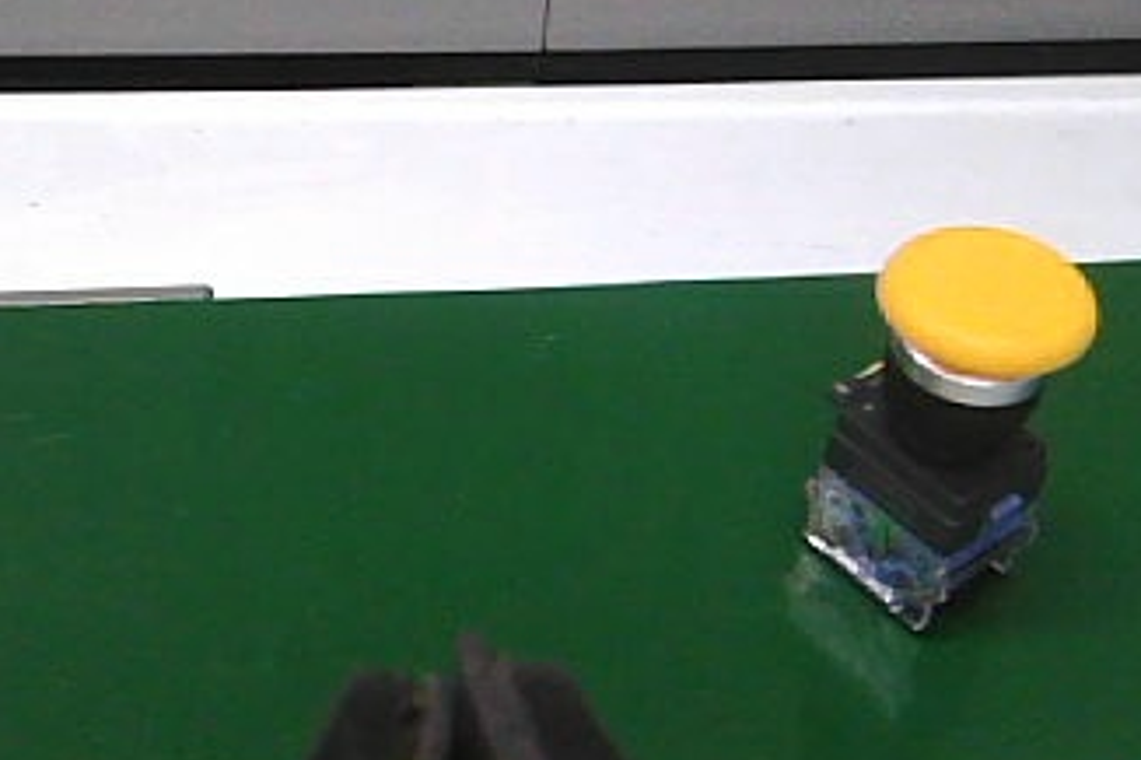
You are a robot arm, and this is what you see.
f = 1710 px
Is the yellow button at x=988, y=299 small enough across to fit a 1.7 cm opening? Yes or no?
No.
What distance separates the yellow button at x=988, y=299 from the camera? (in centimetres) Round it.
31 cm.
